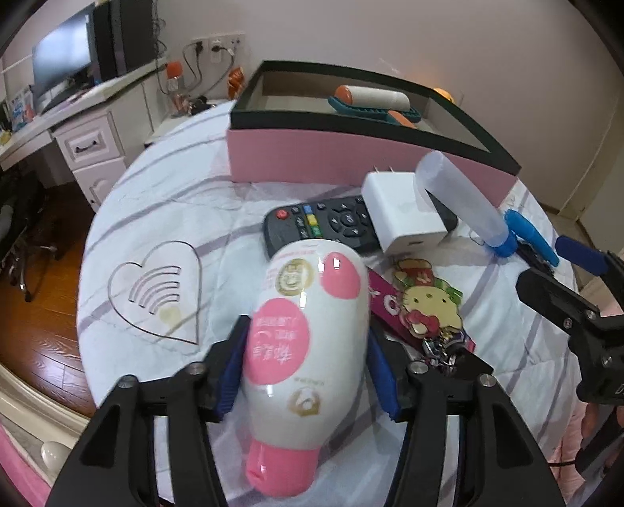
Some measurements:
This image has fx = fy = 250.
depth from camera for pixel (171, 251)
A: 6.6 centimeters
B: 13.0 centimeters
B
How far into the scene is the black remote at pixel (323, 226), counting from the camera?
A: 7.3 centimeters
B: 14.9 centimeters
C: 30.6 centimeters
B
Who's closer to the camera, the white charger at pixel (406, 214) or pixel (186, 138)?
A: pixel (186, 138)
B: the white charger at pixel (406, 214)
B
